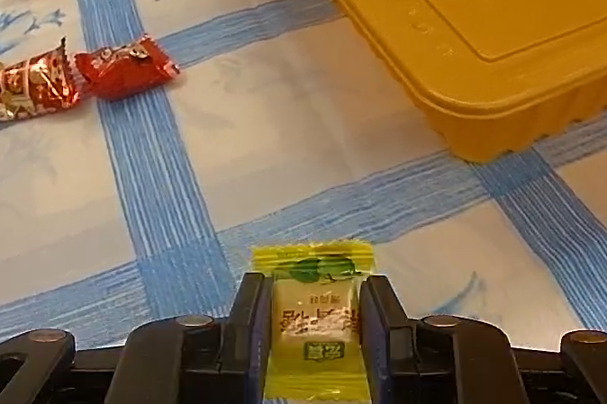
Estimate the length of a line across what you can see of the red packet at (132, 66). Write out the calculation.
True span ≈ 3.7 cm
Edges: (84, 80), (169, 56)
Span in the image = √((169 - 84)² + (80 - 56)²) = 88 px
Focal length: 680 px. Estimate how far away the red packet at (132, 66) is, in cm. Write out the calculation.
Depth = focal length × true span / span in the image = 680 × 3.7 / 88 = 28.6 cm
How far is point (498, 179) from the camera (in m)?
0.227
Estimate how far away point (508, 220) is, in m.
0.215
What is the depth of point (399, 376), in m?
0.091
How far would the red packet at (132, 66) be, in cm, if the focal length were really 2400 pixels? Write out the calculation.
Depth = focal length × true span / span in the image = 2400 × 3.7 / 88 = 100.9 cm
